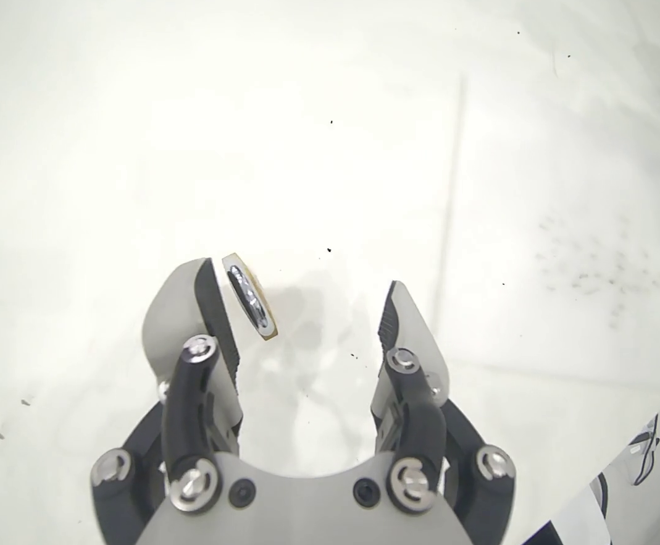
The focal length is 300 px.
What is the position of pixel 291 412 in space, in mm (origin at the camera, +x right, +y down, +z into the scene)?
(-22, 82, 168)

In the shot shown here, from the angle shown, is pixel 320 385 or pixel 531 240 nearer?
pixel 320 385

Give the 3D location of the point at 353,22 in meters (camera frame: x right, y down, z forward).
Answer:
(0.016, -0.167, 0.201)

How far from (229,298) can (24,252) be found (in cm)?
11.3

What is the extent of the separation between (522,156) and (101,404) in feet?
1.03

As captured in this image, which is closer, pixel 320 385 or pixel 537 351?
pixel 320 385

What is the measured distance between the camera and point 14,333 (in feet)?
0.45

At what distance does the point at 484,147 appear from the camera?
21.4 centimetres

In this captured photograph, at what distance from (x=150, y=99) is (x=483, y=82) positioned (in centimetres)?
22.5

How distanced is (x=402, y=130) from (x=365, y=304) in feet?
0.39

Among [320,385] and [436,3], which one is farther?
[436,3]

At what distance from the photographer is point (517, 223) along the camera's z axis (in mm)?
214

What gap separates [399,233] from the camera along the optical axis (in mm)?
193

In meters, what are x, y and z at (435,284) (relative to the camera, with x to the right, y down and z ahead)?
(0.069, 0.008, 0.196)

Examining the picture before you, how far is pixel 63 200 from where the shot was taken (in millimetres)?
150

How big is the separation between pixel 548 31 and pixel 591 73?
0.170ft

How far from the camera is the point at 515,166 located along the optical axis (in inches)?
8.61

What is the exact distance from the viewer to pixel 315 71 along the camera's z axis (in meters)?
0.19

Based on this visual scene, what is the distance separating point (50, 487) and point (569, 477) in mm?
346

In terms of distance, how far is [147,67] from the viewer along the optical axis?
167 mm

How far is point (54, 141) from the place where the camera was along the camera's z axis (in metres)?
0.15
